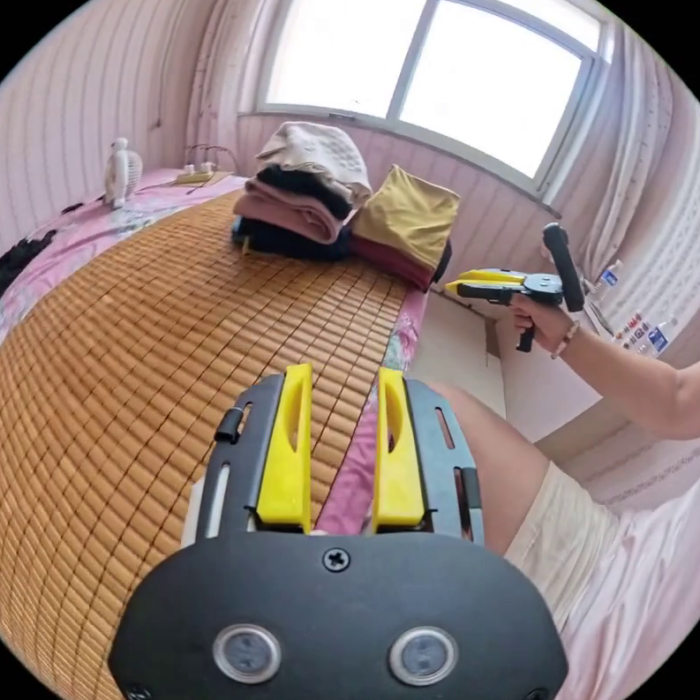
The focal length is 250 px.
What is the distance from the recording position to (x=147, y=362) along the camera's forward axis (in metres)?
0.324

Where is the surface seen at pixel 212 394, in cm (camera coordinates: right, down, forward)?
(-19.8, 6.1, 32.2)

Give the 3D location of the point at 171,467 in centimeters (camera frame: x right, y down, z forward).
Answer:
(-22.3, 14.3, 24.0)

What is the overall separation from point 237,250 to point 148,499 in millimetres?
580

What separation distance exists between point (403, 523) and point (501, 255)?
70.18 inches

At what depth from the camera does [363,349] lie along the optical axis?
1.486 ft

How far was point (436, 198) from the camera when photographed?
646 mm

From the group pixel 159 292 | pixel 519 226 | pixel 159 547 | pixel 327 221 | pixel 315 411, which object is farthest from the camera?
pixel 519 226

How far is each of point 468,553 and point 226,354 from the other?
15.87 inches

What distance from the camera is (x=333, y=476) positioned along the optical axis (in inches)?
11.79

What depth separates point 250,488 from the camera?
6.2 centimetres

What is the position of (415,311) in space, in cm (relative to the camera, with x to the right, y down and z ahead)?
(15.8, -9.5, 58.8)

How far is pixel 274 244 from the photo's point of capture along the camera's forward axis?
557mm

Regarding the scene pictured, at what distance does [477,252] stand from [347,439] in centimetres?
160.5

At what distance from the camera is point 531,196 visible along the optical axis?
109.3 centimetres

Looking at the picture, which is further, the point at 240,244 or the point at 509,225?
the point at 509,225

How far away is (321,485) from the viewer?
0.289 metres

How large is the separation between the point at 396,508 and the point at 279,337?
0.392 metres

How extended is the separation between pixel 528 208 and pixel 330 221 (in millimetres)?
1402

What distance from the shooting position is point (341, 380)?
396 mm

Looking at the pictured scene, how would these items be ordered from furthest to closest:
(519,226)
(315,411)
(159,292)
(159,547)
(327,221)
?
(519,226)
(327,221)
(159,292)
(315,411)
(159,547)

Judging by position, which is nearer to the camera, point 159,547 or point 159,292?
point 159,547

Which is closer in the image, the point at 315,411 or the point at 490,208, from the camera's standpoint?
the point at 315,411
